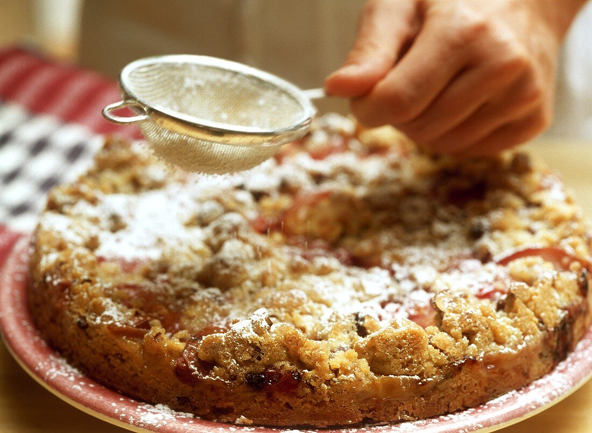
Q1. Find which of the wire mesh sieve at column 211, row 112 and the sieve metal rim at column 208, row 125 lies farther from the camera.
A1. the wire mesh sieve

Q2. Estimate the physical length of the sieve metal rim at column 208, row 125 from the picture. Measure in cm.
A2. roughly 7.4 centimetres

Q3. I'd like to know the distance between the wire mesh sieve at column 211, row 112 and the sieve metal rim at column 208, row 125. Measure in cm.
A3. roughly 8.1 centimetres

